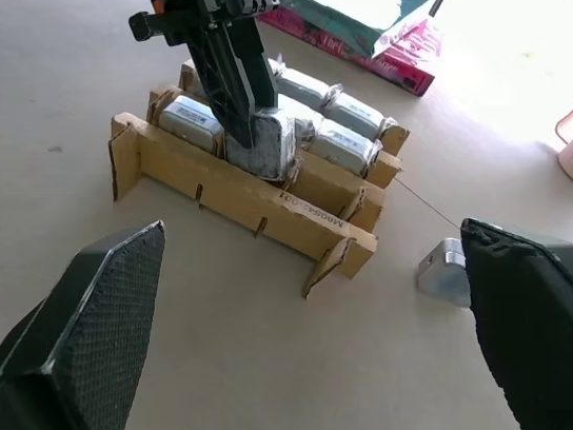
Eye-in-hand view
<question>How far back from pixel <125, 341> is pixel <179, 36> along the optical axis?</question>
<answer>Roughly 13.5 centimetres farther from the camera.</answer>
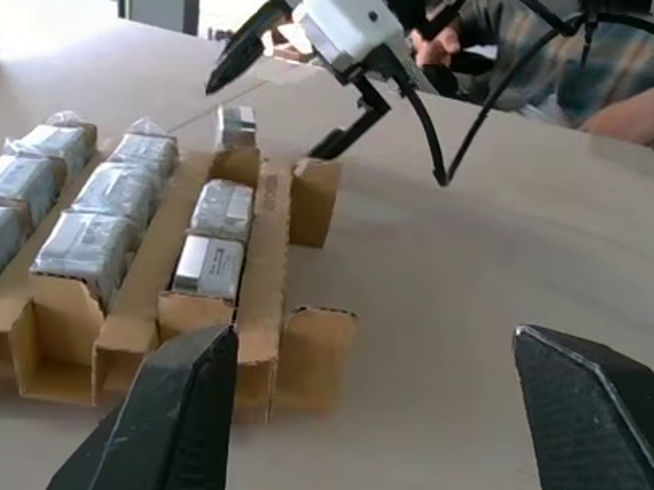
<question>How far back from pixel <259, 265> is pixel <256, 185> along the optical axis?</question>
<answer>Roughly 8.0 centimetres farther from the camera.</answer>
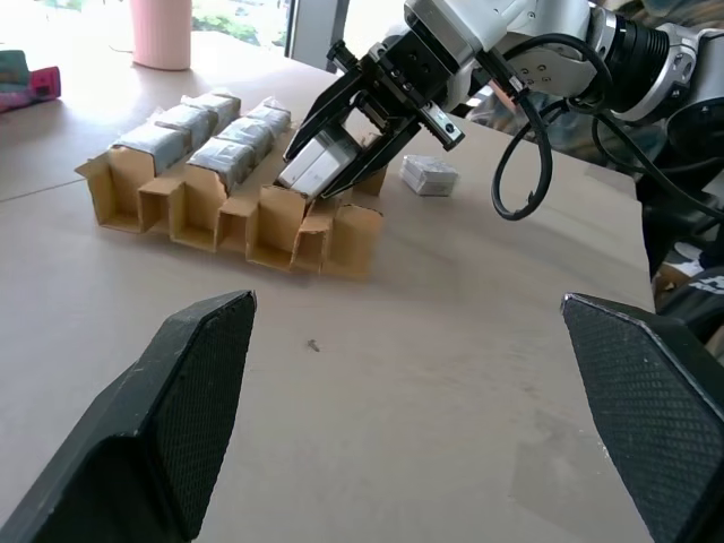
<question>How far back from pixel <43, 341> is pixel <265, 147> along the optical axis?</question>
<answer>Roughly 12.0 centimetres farther from the camera.</answer>
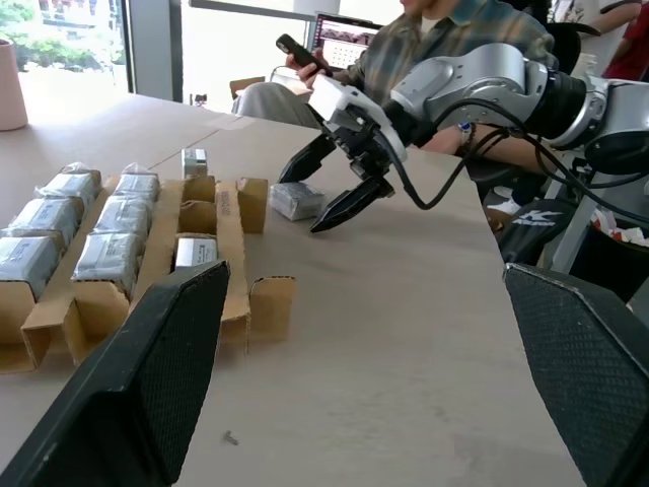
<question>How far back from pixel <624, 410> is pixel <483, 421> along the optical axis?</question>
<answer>Roughly 16.9 centimetres farther from the camera.</answer>
